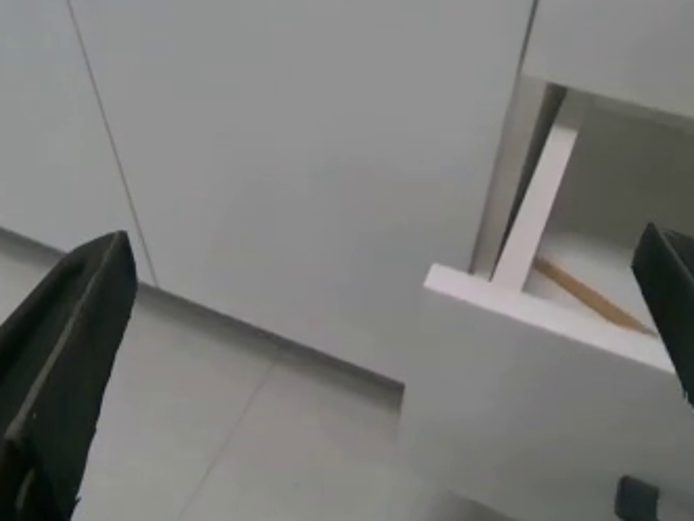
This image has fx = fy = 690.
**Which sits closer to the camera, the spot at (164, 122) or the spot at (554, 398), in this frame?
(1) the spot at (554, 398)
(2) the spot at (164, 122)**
(1)

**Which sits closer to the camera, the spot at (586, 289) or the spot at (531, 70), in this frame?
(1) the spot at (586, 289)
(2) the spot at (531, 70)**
(2)

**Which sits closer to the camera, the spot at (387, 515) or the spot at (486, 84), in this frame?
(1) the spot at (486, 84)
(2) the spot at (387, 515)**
(1)

